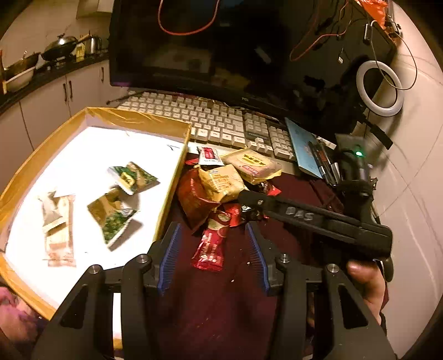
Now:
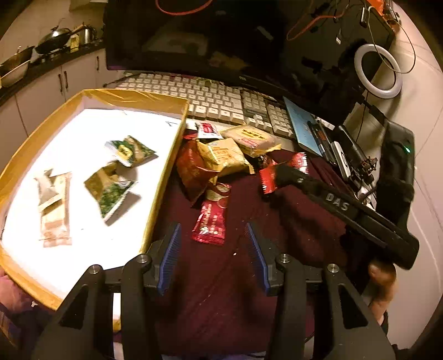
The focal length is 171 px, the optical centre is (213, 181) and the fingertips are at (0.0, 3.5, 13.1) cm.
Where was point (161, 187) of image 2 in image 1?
[164, 213]
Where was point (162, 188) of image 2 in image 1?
[164, 215]
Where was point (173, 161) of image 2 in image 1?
[174, 189]
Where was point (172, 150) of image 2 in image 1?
[174, 177]
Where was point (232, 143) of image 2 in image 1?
[232, 170]
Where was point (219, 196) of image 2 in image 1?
[219, 225]
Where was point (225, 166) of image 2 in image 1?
[225, 194]
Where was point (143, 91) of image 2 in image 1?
[145, 113]
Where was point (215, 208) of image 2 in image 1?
[215, 237]
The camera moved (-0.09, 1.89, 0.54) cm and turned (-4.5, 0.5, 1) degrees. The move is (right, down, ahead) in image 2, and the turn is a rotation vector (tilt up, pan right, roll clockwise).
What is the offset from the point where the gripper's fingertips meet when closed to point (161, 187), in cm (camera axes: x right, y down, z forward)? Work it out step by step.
In image 1: (164, 213)
Lens distortion: too large to triangulate
Estimated depth ~ 15.8 cm
Right of the camera ~ -5.0 cm
Down from the camera ~ 0.5 cm
Offset = (right, down, depth) - fingertips = (-5.0, 0.5, 15.8) - (0.0, 3.5, 13.1) = (-5.0, -3.0, 2.7) cm
Is that point where the fingertips would close? no
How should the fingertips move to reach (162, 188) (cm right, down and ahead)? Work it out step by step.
In image 1: (164, 215)
Lens distortion: too large to triangulate
Estimated depth ~ 15.9 cm
Right of the camera ~ -5.0 cm
Down from the camera ~ 0.7 cm
Offset = (right, down, depth) - fingertips = (-5.0, 0.7, 15.9) - (0.0, 3.5, 13.1) = (-5.0, -2.8, 2.8) cm
Is that point where the fingertips would close? no
